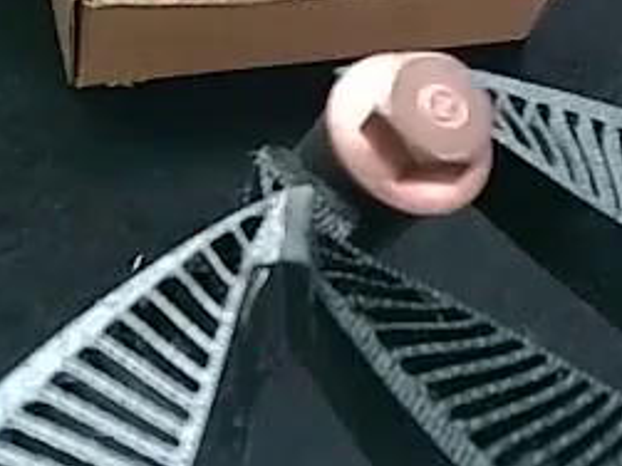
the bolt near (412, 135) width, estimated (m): 0.019
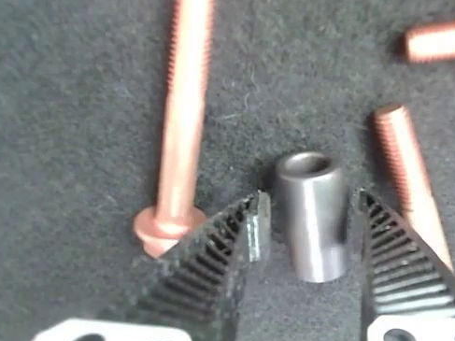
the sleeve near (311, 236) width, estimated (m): 0.019
